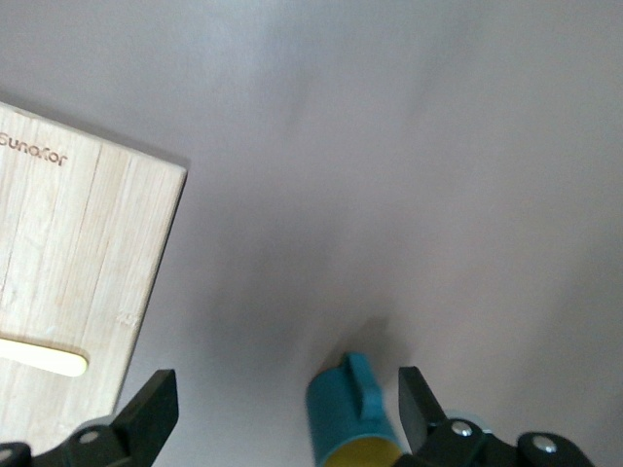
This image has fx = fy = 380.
Query: How much approach distance remains between the fingertips and the rectangular wooden cutting board at <90, 203> (millimetres)? Leave out the unit.
Result: 140
Query: Whether the rectangular wooden cutting board at <90, 203> is to the gripper's right.
Result: No
Query: In the hand cam, gripper up or down to aim squarely at the rectangular wooden cutting board at <90, 203>?
Result: up
